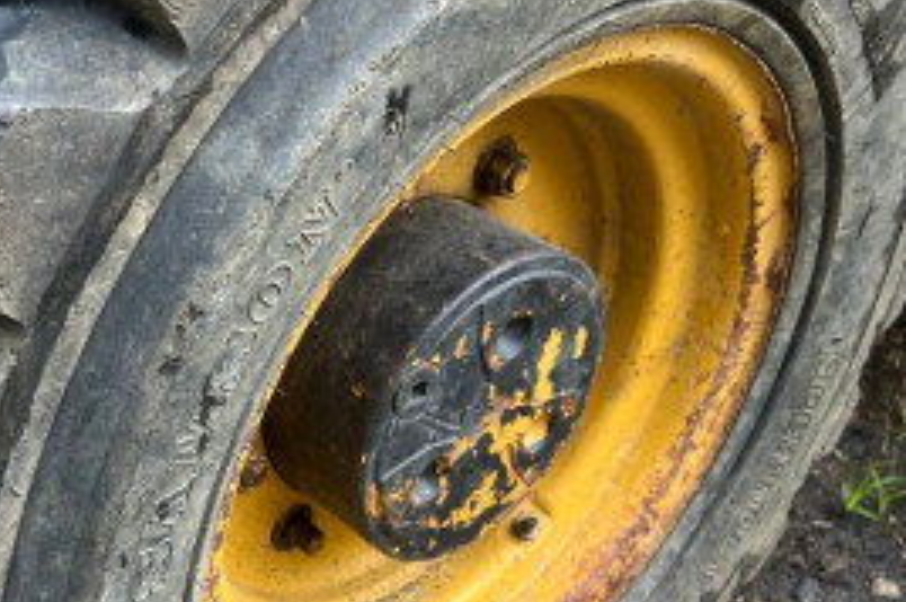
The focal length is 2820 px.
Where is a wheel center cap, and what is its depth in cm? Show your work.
Position in the image: (437, 380)
Endpoints: (339, 515), (535, 241)
Size in the image = sqrt((535 - 339)**2 + (515 - 241)**2) = 337 px
Actual size ~ 18.8 cm
Depth = focal length * actual size / size in the image = 2820 * 18.8 / 337 = 157.3 cm
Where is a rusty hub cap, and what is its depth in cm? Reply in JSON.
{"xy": [488, 424], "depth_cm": 159.9}
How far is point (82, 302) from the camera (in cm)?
134.5
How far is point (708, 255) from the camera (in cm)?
172.6
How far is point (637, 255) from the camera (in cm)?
174.5
